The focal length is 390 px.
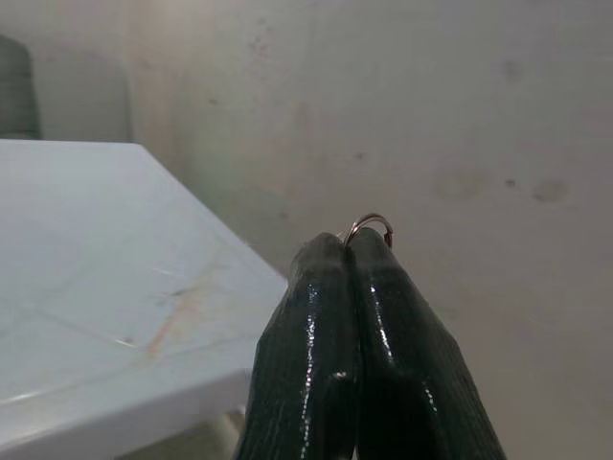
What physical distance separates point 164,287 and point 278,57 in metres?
0.594

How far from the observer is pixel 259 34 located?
2.765 feet

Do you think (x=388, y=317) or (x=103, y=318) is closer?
(x=388, y=317)

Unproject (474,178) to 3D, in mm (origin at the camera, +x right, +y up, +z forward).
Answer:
(211, 59, 490)

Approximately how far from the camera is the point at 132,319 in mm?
331

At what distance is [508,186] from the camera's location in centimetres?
46.0

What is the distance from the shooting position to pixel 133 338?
30.9cm

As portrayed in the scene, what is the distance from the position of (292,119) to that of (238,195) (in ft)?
0.846

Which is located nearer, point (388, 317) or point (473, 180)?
point (388, 317)

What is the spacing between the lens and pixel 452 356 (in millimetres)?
64

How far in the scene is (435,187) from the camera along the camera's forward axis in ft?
1.751

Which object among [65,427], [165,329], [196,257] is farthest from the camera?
[196,257]

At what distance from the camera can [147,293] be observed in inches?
14.60

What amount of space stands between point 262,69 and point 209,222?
1.444 ft

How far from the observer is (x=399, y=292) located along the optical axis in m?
0.069

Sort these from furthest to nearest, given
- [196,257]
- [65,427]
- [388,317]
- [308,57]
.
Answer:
[308,57], [196,257], [65,427], [388,317]

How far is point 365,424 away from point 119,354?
0.921 ft

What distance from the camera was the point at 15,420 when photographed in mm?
229

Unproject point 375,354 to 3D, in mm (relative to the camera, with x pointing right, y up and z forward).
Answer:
(11, -20, 61)

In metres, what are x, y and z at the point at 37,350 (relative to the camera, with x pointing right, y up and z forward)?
(-0.197, -0.091, 0.285)

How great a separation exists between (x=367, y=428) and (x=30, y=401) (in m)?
0.268

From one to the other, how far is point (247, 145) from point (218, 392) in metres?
0.690
